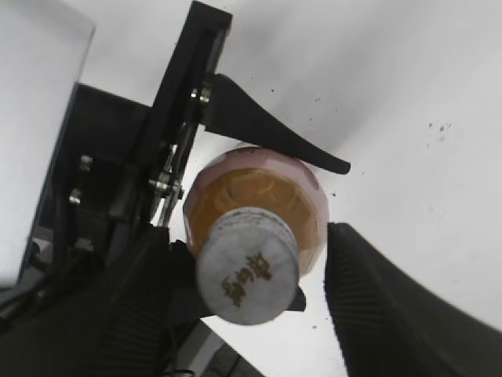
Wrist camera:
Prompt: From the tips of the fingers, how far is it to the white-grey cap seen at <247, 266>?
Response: 15mm.

